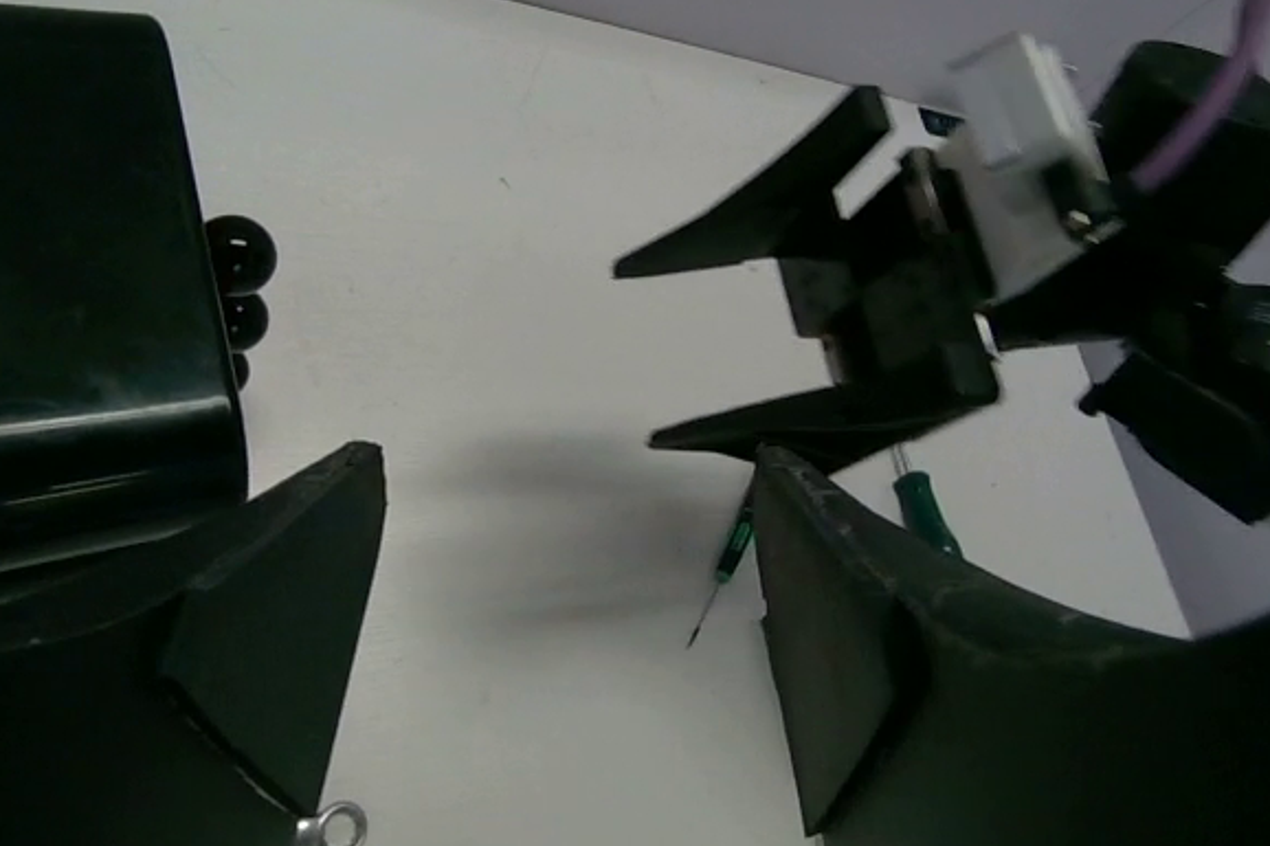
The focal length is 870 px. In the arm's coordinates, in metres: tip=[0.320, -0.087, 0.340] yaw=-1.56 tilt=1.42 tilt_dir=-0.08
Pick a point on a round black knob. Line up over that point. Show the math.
Round black knob: at (240, 245)
Spot straight below the gripper: (259, 698)
Gap right in the image ≈ -0.058 m
Gap up in the image ≈ 0.134 m
Image right, in the arm's axes = (cos(yaw), sin(yaw)) = (cos(-1.56), sin(-1.56)) = (0.011, -1.000)
Image up, in the arm's axes = (-sin(yaw), cos(yaw)) = (1.000, 0.011)
Move = gap right × image right + gap up × image up = -0.058 × (0.011, -1.000) + 0.134 × (1.000, 0.011) = (0.133, 0.059) m
Goal = tip + move = (0.320, -0.087) + (0.133, 0.059) = (0.453, -0.028) m
Distance to move = √(0.133² + 0.059²) = 0.145 m
Lined up already (within 0.02 m)? 0.145 ≥ 0.02, so no
